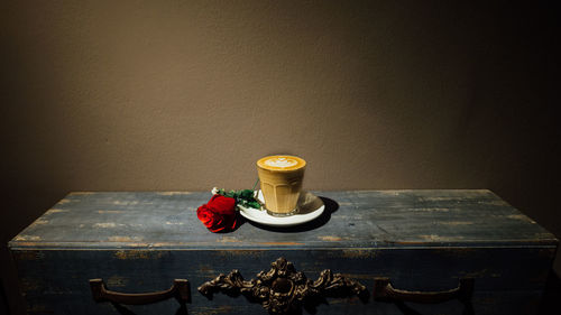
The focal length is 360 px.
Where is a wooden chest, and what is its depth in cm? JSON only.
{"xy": [301, 258], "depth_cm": 53.8}
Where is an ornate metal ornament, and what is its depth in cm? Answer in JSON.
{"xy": [283, 287], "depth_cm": 54.0}
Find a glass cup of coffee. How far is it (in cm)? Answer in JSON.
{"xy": [281, 183], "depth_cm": 56.5}
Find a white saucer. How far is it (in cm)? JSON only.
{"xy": [301, 215], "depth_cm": 59.0}
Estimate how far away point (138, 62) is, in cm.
63.8
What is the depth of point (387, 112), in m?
0.68
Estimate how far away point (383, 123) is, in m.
0.69
